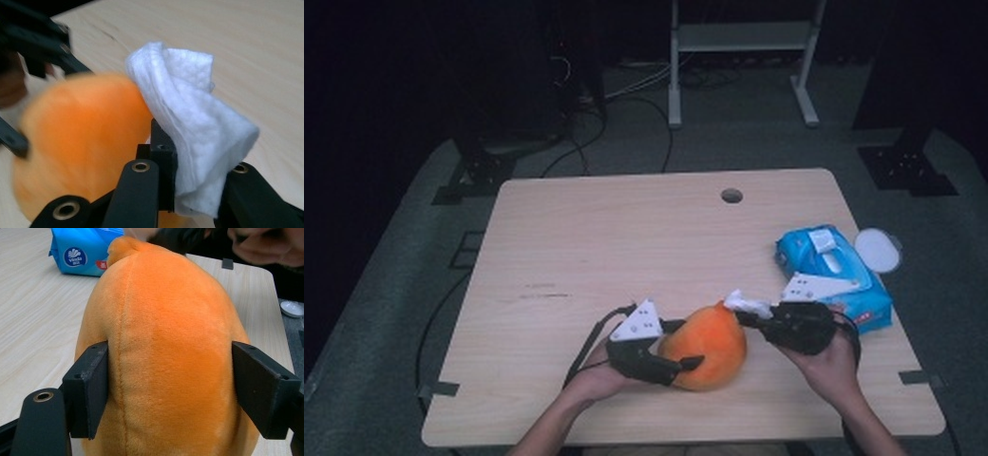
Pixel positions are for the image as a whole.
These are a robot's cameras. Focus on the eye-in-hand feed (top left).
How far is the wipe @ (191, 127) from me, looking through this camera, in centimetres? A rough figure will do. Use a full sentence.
The wipe @ (191, 127) has a depth from the camera of 7 cm.
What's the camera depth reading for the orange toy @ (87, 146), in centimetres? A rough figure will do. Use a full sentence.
The z-distance from the camera to the orange toy @ (87, 146) is 12 cm.
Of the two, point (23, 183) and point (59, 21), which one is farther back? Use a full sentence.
Of the pair point (23, 183) and point (59, 21), the one farther out is point (59, 21).
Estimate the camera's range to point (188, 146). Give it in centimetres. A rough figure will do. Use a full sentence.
The distance from the camera to point (188, 146) comes out to 7 cm.
